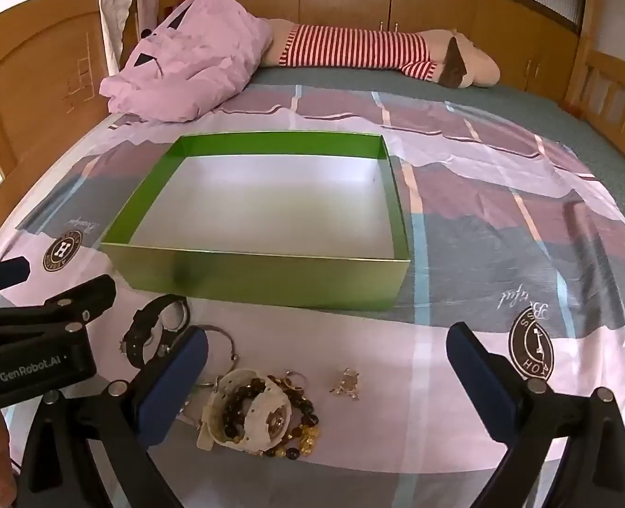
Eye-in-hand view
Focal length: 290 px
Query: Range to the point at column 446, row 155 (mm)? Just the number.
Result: 439
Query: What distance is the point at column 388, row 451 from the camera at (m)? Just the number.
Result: 0.171
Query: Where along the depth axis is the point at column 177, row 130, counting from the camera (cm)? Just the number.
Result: 52.2
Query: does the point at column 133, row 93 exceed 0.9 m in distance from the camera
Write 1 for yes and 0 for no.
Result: 0
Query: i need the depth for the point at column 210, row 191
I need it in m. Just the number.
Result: 0.372
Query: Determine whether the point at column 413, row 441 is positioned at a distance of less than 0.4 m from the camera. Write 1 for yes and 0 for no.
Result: 1
